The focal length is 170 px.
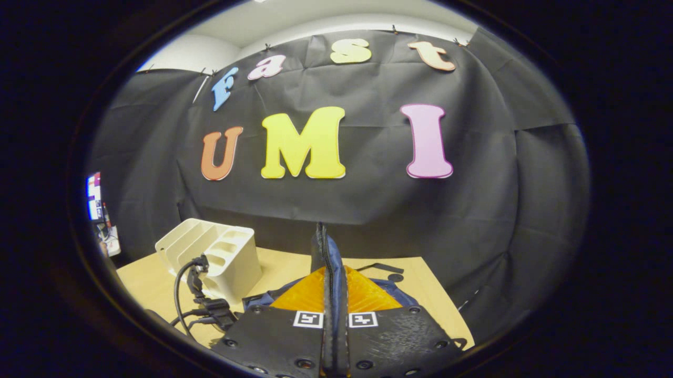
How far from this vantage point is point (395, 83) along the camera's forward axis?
0.48 m

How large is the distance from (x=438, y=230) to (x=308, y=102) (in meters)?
0.75

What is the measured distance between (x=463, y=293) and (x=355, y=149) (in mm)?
871

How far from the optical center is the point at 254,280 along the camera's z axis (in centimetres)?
44.9

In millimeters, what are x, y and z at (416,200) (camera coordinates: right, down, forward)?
(277, -17, 528)

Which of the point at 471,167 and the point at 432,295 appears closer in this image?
the point at 432,295

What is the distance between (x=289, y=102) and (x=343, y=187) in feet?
1.57

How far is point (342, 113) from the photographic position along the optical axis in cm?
54.9

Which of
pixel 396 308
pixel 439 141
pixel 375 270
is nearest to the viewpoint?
pixel 396 308

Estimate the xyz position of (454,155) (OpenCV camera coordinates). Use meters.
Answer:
(0.400, -0.188, 0.449)

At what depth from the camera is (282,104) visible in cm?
60.3

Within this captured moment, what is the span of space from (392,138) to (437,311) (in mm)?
614

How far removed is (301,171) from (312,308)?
0.59 m

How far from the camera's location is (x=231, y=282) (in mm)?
325

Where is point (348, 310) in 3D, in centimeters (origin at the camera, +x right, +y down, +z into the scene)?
(0.8, 6.3, 7.5)

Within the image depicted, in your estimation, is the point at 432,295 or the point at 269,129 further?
the point at 269,129

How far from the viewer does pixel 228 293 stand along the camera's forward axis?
0.31m

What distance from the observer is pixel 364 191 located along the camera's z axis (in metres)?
0.57

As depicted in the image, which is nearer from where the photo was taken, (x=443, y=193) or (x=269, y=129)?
(x=443, y=193)

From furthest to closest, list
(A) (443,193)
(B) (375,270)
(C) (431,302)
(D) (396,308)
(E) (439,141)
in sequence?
(B) (375,270) → (A) (443,193) → (E) (439,141) → (C) (431,302) → (D) (396,308)

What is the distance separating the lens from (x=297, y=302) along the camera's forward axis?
8.2 cm

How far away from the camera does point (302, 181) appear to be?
625mm

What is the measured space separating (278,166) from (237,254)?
41.6cm
